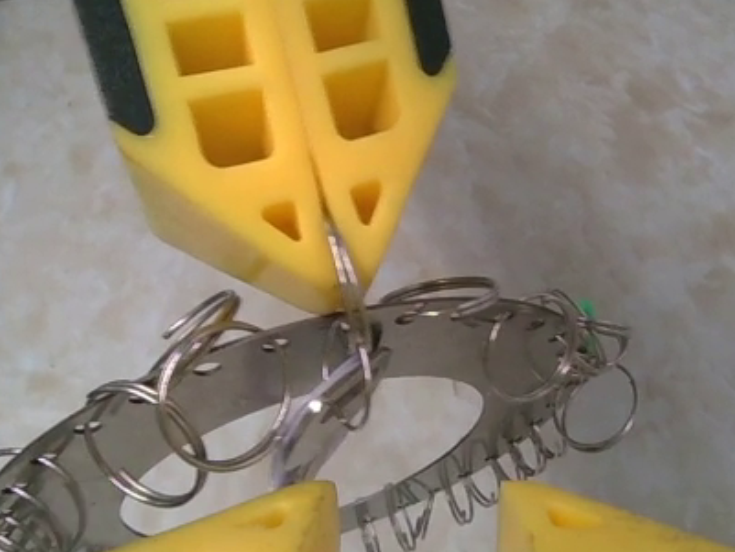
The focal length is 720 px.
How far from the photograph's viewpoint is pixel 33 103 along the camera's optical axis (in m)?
0.460

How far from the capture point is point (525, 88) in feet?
1.711

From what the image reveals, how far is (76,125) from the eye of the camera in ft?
1.494

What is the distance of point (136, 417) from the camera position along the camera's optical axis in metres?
0.120

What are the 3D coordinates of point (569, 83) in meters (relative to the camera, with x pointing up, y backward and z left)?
(0.145, -0.530, -0.152)

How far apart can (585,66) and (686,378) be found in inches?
10.23

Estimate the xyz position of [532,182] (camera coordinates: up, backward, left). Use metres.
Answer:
(0.063, -0.473, -0.110)

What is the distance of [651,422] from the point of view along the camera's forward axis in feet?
1.281

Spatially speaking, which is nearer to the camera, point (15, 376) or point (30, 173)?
point (15, 376)

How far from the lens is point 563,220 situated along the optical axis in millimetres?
458

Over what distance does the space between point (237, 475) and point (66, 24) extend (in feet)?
1.111

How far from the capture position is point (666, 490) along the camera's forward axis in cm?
37.0

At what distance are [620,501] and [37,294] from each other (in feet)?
1.058

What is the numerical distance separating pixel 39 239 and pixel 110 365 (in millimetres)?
91

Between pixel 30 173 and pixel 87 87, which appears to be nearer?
pixel 30 173

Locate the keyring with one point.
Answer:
(437,351)

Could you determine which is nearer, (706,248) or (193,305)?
(193,305)

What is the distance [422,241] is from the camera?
438 millimetres
